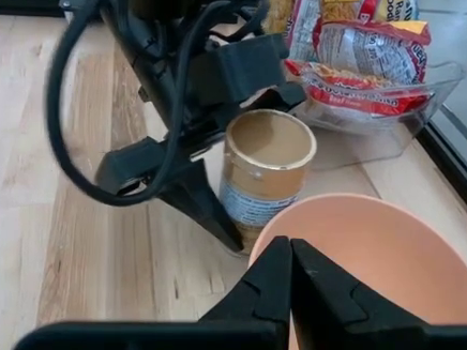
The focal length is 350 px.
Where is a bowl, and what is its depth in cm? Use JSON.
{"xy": [366, 233], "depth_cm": 26.2}
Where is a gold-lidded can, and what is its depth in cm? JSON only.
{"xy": [271, 147], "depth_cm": 24.2}
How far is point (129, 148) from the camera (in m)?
0.206
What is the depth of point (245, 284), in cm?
7.3
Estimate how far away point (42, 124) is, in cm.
35.6
